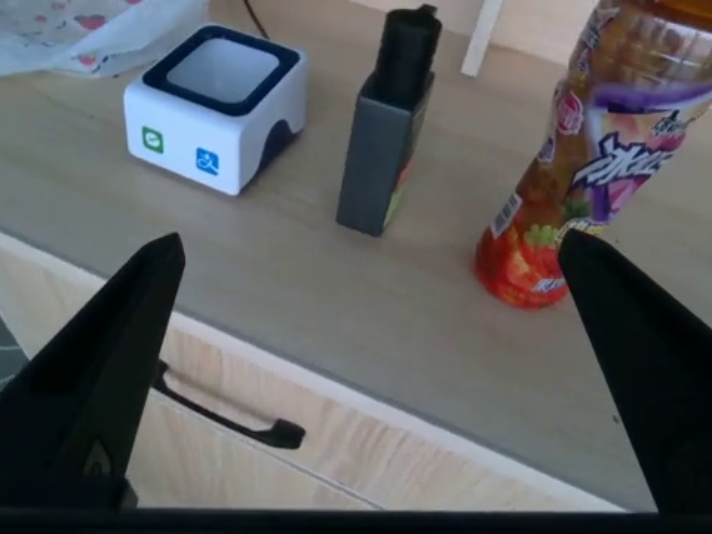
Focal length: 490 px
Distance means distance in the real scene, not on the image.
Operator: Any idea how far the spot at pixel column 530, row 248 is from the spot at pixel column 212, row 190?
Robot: Around 0.218 m
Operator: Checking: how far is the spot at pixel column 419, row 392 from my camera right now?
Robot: Around 0.270 m
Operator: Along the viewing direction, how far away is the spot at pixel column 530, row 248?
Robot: Around 0.269 m
